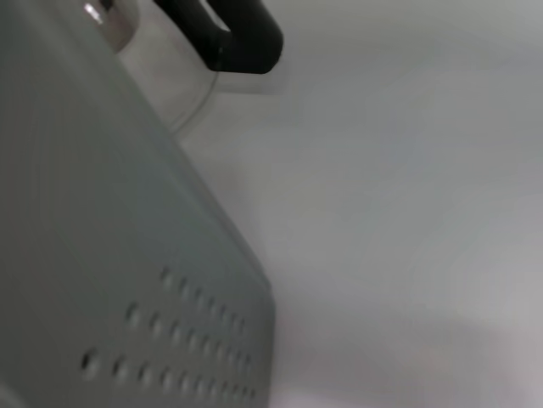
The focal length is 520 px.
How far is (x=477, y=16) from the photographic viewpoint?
0.256 meters

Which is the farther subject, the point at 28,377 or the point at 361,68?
the point at 361,68

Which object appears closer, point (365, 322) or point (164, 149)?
point (164, 149)

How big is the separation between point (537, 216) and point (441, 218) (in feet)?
0.120

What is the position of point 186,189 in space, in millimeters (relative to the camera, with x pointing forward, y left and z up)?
(124, 19, 4)

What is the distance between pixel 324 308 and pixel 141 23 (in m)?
0.175

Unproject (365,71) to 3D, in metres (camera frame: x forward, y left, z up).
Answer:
(0.259, -0.049, 0.067)

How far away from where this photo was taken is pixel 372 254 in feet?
0.728

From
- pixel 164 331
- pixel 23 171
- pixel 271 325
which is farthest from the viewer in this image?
pixel 271 325

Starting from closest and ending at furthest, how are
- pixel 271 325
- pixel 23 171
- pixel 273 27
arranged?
pixel 23 171, pixel 271 325, pixel 273 27

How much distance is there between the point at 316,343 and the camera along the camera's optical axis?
213mm

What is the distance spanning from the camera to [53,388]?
0.259 feet

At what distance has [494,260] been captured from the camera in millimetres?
209

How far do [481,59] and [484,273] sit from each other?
10.4 centimetres

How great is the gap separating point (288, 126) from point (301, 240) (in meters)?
0.061

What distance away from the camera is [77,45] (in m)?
0.085

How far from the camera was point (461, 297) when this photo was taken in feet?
0.679

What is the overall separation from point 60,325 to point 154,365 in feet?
0.113

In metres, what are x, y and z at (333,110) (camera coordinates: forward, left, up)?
(0.255, -0.033, 0.048)

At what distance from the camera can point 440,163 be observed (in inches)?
9.07

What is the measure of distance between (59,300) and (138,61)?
22.5 centimetres

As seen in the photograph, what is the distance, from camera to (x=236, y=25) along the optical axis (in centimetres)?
22.2

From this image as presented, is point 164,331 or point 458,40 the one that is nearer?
point 164,331
